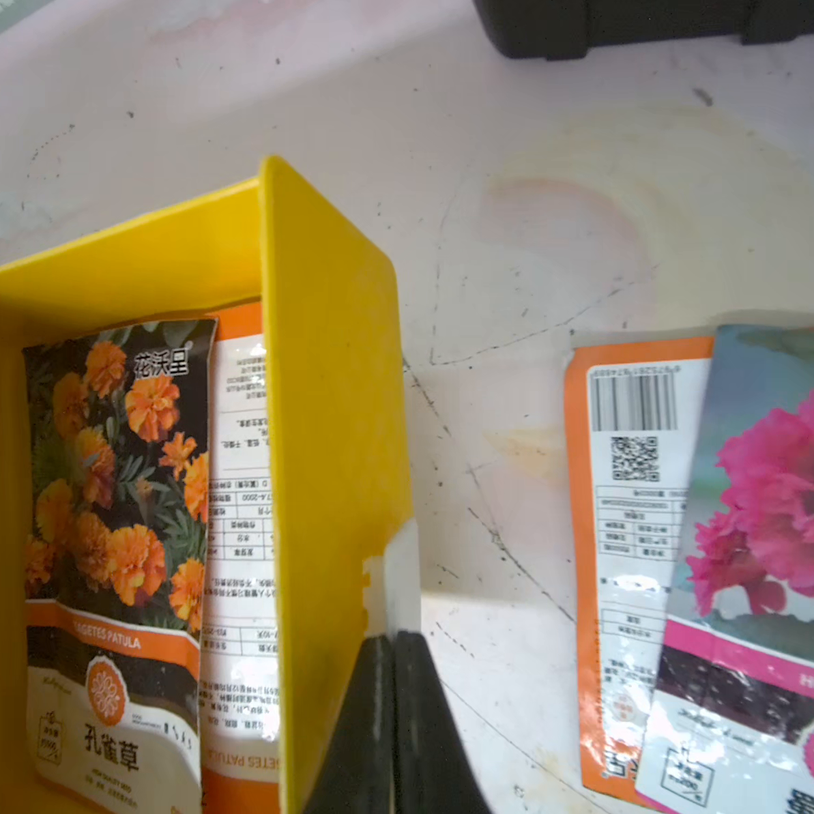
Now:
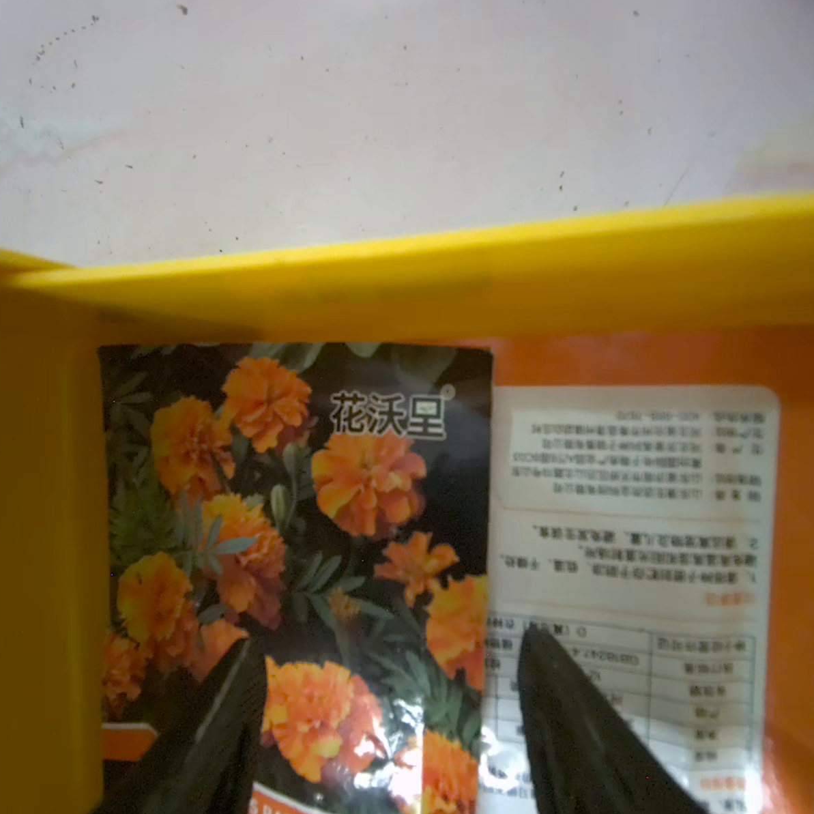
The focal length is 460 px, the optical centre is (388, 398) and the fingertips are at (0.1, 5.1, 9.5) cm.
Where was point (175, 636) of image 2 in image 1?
[64, 531]
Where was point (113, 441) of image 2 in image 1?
[33, 409]
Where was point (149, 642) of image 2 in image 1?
[54, 541]
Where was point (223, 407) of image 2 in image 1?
[85, 375]
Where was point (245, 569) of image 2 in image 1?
[94, 473]
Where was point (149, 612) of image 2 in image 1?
[53, 520]
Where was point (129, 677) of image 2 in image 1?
[43, 567]
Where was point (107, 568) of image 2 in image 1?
[31, 494]
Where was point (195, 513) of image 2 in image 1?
[72, 445]
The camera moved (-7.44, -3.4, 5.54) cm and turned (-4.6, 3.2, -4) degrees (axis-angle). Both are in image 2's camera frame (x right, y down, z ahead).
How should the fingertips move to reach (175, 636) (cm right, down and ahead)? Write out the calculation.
Same point in image 1: (64, 531)
Lens distortion: small
Corrected for the turn = (64, 531) rotated by (4.6, -3.2, 4) degrees = (23, 472)
Disparity in y = 472 - 636 = -164 px
Pixels from centre = 472 - 398 = 74 px
Depth = (focal length × move down - pixels from centre × move ahead) / disparity = (460 × (-3.4) - 74 × 5.54) / (-164) = (-1564 - 409.96) / (-164) = -1973.96 / (-164) = 12.0 cm
Right of the camera ≈ -5.6 cm
Down from the camera ≈ 5.8 cm
From the fingertips = (right, down, depth) - fingertips = (-5.6, 5.8, 12.0) - (0.1, 5.1, 9.5) = (-5.7, 0.7, 2.5) cm
Would closing now pinch that exact spot? no
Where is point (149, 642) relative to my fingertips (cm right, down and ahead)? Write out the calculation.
Same point in image 1: (54, 541)
Lens distortion: small
Corrected for the turn = (54, 541) rotated by (4.6, -3.2, 4) degrees = (12, 482)
Disparity in y = 482 - 642 = -160 px
Pixels from centre = 482 - 398 = 84 px
Depth = (focal length × move down - pixels from centre × move ahead) / disparity = (460 × (-3.4) - 84 × 5.54) / (-160) = (-1564 - 465.36) / (-160) = -2029.36 / (-160) = 12.7 cm
Right of the camera ≈ -6.7 cm
Down from the camera ≈ 6.2 cm
From the fingertips = (right, down, depth) - fingertips = (-6.7, 6.2, 12.7) - (0.1, 5.1, 9.5) = (-6.8, 1.1, 3.2) cm
Would closing now pinch that exact spot? no
